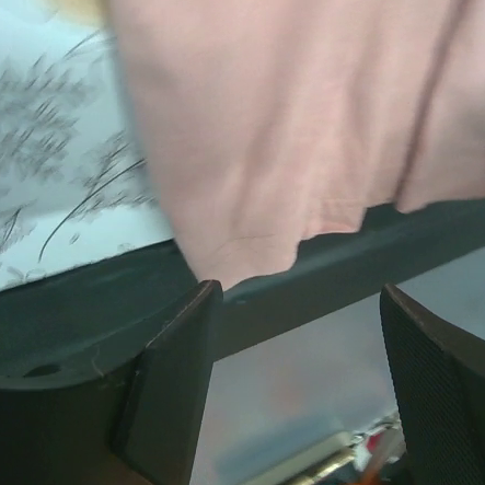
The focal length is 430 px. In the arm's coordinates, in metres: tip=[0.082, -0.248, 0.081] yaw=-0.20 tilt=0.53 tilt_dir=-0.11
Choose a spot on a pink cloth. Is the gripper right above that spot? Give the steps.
Pink cloth: at (303, 101)
Spot straight below the gripper: (224, 187)
Gap right in the image ≈ 0.039 m
Gap up in the image ≈ 0.030 m
Image right, in the arm's axes = (cos(yaw), sin(yaw)) = (cos(-0.20), sin(-0.20)) = (0.980, -0.199)
Image up, in the arm's axes = (-sin(yaw), cos(yaw)) = (0.199, 0.980)
Move = gap right * image right + gap up * image up = 0.039 * (0.980, -0.199) + 0.030 * (0.199, 0.980) = (0.044, 0.022) m
New position = tip + move = (0.082, -0.248) + (0.044, 0.022) = (0.126, -0.226) m
Length of the move = sqrt(0.044^2 + 0.022^2) = 0.049 m
Lined up (within 0.02 m)? 0.049 >= 0.02, so no
